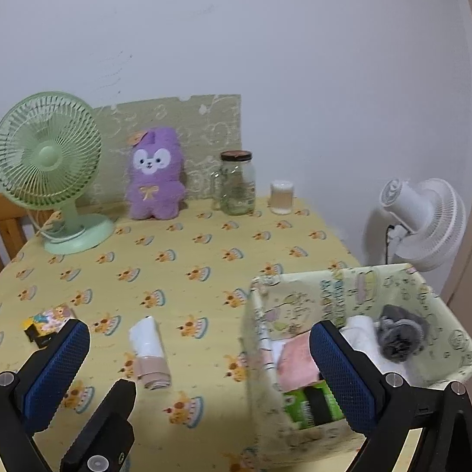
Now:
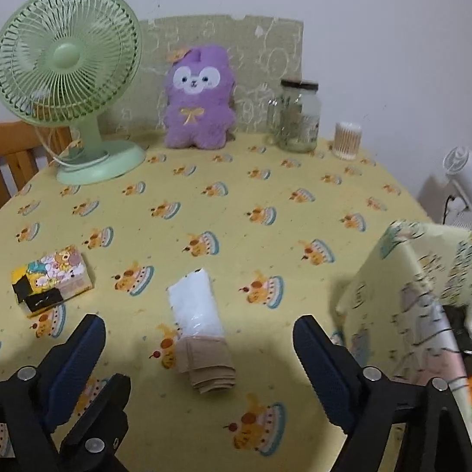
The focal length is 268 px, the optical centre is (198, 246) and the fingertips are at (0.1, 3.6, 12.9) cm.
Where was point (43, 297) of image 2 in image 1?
[47, 338]
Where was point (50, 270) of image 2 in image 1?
[50, 320]
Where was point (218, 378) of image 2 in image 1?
[158, 380]
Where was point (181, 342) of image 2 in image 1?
[137, 361]
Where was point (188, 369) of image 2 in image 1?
[140, 376]
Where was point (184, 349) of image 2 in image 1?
[138, 364]
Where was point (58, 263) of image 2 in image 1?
[55, 315]
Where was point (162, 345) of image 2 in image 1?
[126, 364]
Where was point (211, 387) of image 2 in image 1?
[154, 386]
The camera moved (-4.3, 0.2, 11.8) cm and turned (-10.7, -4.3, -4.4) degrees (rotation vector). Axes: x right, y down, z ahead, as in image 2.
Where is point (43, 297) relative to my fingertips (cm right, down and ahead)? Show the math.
Match in image 1: (47, 338)
Lens distortion: too large to triangulate
Depth by eye ≈ 20.4 cm
Right of the camera ≈ -13.7 cm
Down from the camera ≈ 4.5 cm
Offset = (right, down, depth) - fingertips = (-13.7, 4.5, 20.4) - (0.1, 3.6, 12.9) = (-13.8, 0.9, 7.5) cm
If I closed now, would that point be between the fingertips? no
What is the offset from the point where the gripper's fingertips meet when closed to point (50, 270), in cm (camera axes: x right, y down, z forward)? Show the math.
Match in image 1: (50, 320)
Lens distortion: too large to triangulate
Depth by eye ≈ 22.1 cm
Right of the camera ≈ -13.8 cm
Down from the camera ≈ 2.2 cm
Offset = (right, down, depth) - fingertips = (-13.8, 2.2, 22.1) - (0.1, 3.6, 12.9) = (-13.9, -1.4, 9.2) cm
If I closed now, would that point be between the fingertips? no
